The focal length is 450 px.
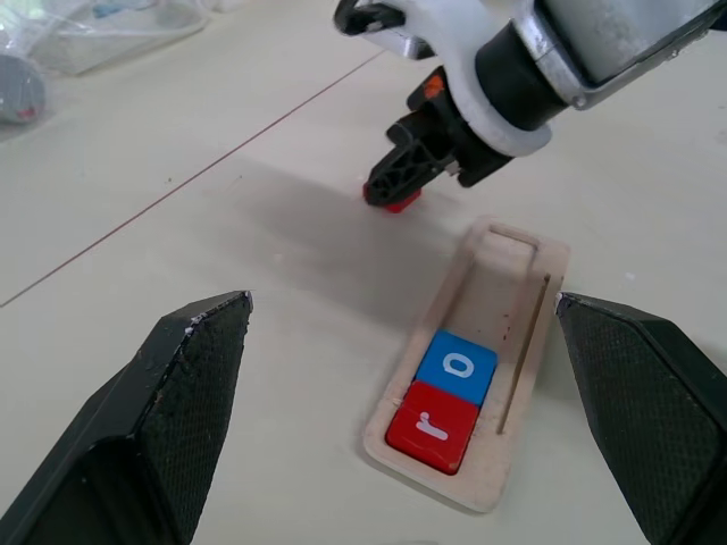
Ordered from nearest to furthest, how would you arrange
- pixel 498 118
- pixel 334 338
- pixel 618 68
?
pixel 618 68 → pixel 498 118 → pixel 334 338

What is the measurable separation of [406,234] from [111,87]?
0.29m

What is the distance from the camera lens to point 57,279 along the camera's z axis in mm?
230

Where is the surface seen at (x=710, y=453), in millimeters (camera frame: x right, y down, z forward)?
(46, 23, 58)

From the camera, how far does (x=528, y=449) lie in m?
0.18

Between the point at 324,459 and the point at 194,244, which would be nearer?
the point at 324,459

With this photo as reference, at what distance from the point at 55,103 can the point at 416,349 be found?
0.35 metres

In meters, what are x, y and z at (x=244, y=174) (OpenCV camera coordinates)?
(-0.080, -0.069, 0.299)

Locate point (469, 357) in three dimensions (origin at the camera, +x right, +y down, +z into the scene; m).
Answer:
(0.049, 0.037, 0.205)

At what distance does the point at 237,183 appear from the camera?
29.2 centimetres

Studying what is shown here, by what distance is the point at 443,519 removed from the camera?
0.537 feet

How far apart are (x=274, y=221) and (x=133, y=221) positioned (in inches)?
3.27

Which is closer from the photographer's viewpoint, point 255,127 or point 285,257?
point 285,257

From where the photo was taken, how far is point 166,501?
0.06m

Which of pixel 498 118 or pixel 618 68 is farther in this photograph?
pixel 498 118

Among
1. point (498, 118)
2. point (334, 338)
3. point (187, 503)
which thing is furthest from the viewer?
point (334, 338)

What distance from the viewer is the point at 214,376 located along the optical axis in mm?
78

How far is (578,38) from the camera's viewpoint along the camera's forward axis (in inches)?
6.11

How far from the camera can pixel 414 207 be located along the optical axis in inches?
11.12

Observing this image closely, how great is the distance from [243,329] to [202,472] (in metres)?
0.03

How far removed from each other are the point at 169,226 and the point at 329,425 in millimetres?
156

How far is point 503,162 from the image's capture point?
0.21m

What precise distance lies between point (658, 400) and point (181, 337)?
75mm
